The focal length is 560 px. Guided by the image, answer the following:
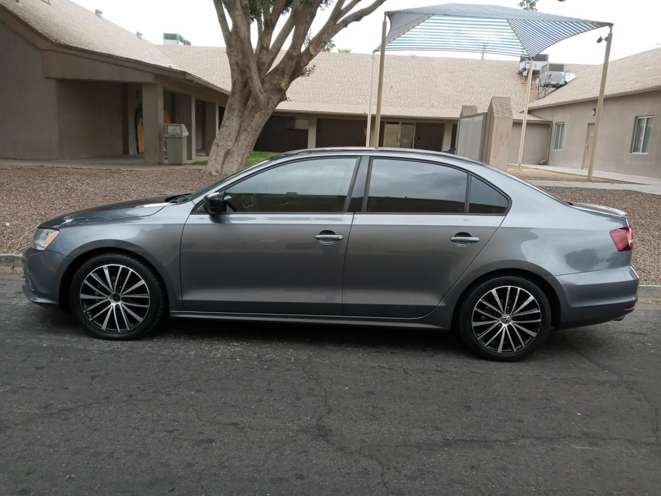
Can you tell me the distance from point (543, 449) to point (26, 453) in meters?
2.79

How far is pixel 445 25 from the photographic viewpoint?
665 inches

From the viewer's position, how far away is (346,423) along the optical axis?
335cm

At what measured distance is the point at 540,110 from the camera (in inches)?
1270

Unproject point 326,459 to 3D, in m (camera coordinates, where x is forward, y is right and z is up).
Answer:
(2.96, -0.02, -1.12)

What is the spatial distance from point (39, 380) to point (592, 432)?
3546 mm

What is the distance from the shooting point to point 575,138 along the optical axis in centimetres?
2817

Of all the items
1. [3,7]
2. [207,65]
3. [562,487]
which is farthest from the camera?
[207,65]

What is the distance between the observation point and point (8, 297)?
5.62m

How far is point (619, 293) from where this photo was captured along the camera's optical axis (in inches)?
170

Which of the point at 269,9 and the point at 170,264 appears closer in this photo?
the point at 170,264

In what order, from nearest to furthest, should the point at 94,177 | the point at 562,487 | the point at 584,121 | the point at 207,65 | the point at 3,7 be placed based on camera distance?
the point at 562,487 → the point at 94,177 → the point at 3,7 → the point at 584,121 → the point at 207,65

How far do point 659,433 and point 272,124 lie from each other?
1231 inches

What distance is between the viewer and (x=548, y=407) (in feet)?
12.0

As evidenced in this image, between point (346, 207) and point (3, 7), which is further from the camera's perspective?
point (3, 7)

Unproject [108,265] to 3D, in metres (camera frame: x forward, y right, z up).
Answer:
(4.43, -1.76, -0.14)

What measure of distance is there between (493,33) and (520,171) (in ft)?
24.3

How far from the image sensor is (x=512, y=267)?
4.27 metres

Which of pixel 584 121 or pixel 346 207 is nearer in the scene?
pixel 346 207

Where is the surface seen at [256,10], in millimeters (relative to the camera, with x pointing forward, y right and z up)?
(12570, -1664, 5322)

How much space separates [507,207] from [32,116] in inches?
674

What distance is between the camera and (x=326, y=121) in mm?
33312

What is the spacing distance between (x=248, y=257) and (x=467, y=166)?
6.24ft
